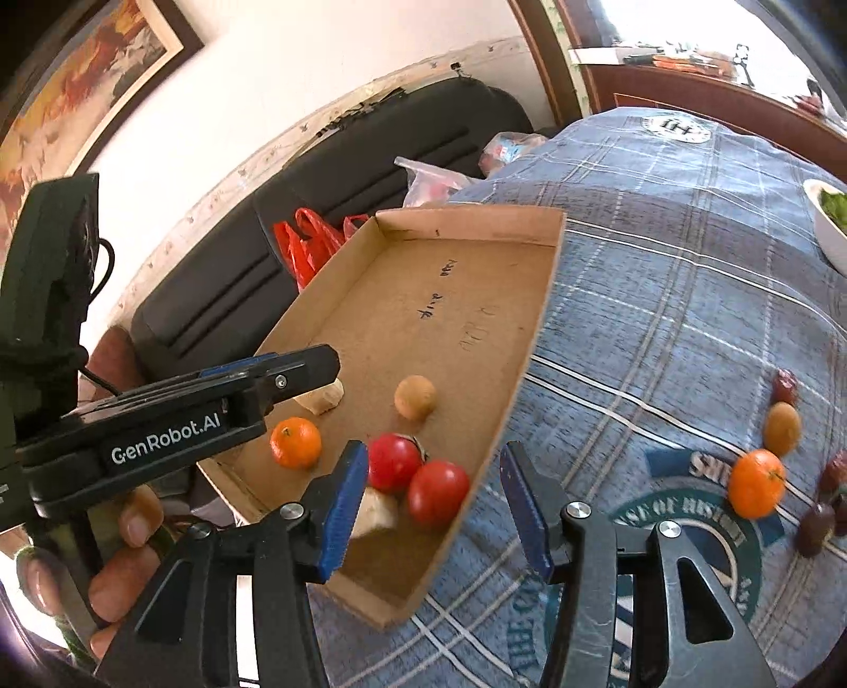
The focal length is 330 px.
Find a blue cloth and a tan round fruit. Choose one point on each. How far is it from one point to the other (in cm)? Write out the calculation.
Blue cloth: at (695, 280), depth ≈ 17.8 cm
Tan round fruit: at (416, 397), depth ≈ 18.8 cm
Gap in the image plane ≈ 22.1 cm
Depth gap = 18.8 - 17.8 = 1.0 cm
Distance = √(gap in the image plane² + depth gap²) = √(22.1² + 1.0²) = 22.1 cm
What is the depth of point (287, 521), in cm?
6.8
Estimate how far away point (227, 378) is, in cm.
7.3
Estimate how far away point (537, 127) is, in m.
1.074
